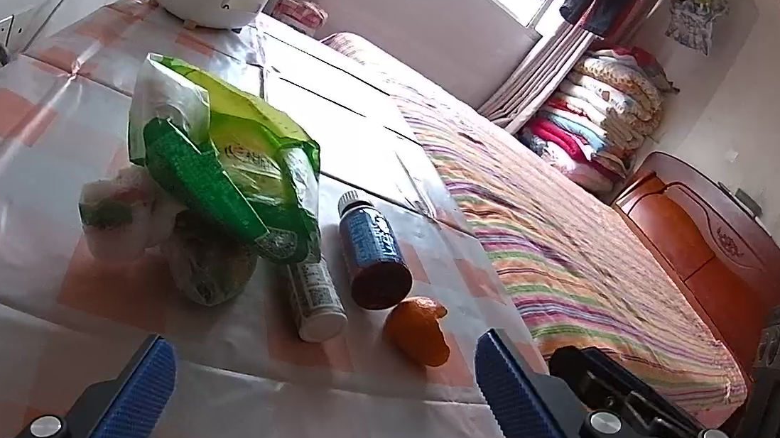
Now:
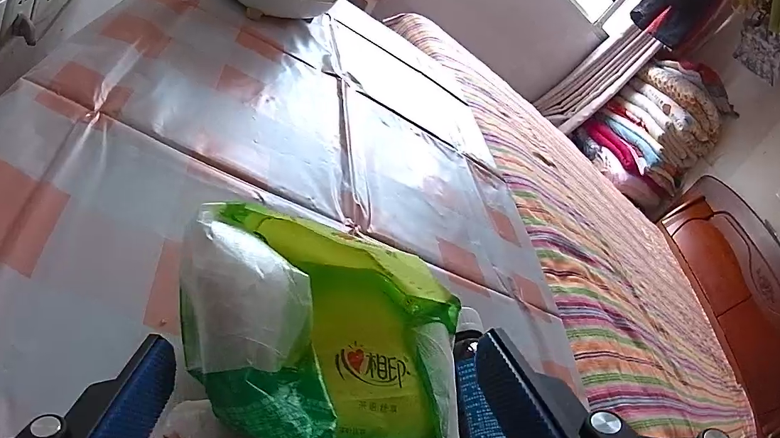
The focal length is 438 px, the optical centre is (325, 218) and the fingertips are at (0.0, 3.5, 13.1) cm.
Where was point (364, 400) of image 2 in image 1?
[241, 169]
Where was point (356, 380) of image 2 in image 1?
[237, 159]
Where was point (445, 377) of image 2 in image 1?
[303, 176]
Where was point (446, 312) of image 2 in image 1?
[308, 148]
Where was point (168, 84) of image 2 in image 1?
[124, 63]
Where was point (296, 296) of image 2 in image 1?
[193, 94]
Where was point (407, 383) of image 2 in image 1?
[273, 171]
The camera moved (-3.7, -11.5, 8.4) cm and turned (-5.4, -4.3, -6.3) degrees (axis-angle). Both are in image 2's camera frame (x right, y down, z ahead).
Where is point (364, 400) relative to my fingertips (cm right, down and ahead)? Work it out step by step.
Match in image 1: (241, 169)
Lens distortion: small
Without the rotation = (241, 169) rotated by (5.4, 4.3, 6.3) degrees = (282, 120)
Disparity in y = 120 − 400 = -280 px
Pixels from centre = 120 − 218 = -98 px
Depth = (focal length × move down − pixels from centre × move ahead) / disparity = (438 × (-11.5) − (-98) × 8.4) / (-280) = (-5037 − (-823.2)) / (-280) = -4213.8 / (-280) = 15.0 cm
Right of the camera ≈ 1.4 cm
Down from the camera ≈ 6.7 cm
From the fingertips = (right, down, depth) − fingertips = (1.4, 6.7, 15.0) − (0.0, 3.5, 13.1) = (1.4, 3.2, 1.9) cm
Between the fingers? no
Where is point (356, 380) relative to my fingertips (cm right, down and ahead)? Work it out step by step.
Match in image 1: (237, 159)
Lens distortion: small
Without the rotation = (237, 159) rotated by (5.4, 4.3, 6.3) degrees = (279, 110)
Disparity in y = 110 − 380 = -270 px
Pixels from centre = 110 − 218 = -108 px
Depth = (focal length × move down − pixels from centre × move ahead) / disparity = (438 × (-11.5) − (-108) × 8.4) / (-270) = (-5037 − (-907.2)) / (-270) = -4129.8 / (-270) = 15.3 cm
Right of the camera ≈ 1.2 cm
Down from the camera ≈ 6.0 cm
From the fingertips = (right, down, depth) − fingertips = (1.2, 6.0, 15.3) − (0.0, 3.5, 13.1) = (1.2, 2.5, 2.2) cm
Between the fingers? no
